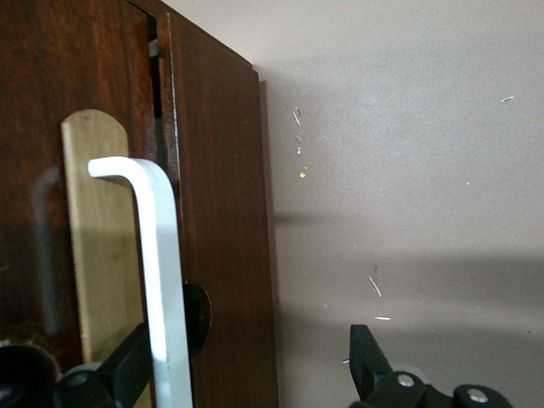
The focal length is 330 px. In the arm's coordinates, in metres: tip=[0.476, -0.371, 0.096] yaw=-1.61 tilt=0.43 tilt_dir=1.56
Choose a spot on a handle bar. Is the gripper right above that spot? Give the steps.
Handle bar: at (161, 271)
Going straight down, the gripper lands at: (317, 273)
Gap right in the picture ≈ -0.013 m
Gap up in the picture ≈ 0.044 m
Picture right, in the arm's axes = (cos(yaw), sin(yaw)) = (cos(-1.61), sin(-1.61)) = (-0.039, -0.999)
Picture up, in the arm's axes = (-sin(yaw), cos(yaw)) = (0.999, -0.039)
Move = gap right · picture right + gap up · picture up = -0.013 · (-0.039, -0.999) + 0.044 · (0.999, -0.039) = (0.044, 0.011) m
Target = tip + move = (0.476, -0.371) + (0.044, 0.011) = (0.520, -0.360) m
Length of the move = √(0.044² + 0.011²) = 0.045 m
Lined up (within 0.02 m)? 0.045 ≥ 0.02, so no
